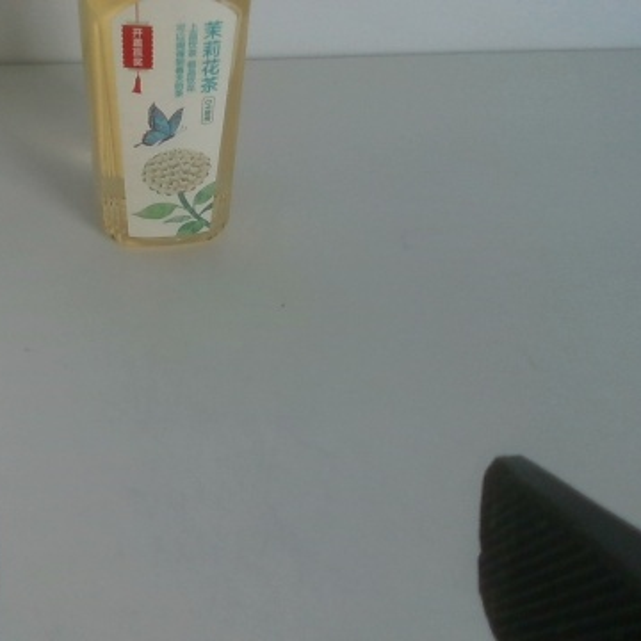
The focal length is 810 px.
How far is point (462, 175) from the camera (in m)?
0.415
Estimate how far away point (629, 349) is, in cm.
35.2
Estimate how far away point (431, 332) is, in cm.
35.1
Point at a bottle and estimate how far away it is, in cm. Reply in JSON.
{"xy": [166, 45], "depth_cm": 28.4}
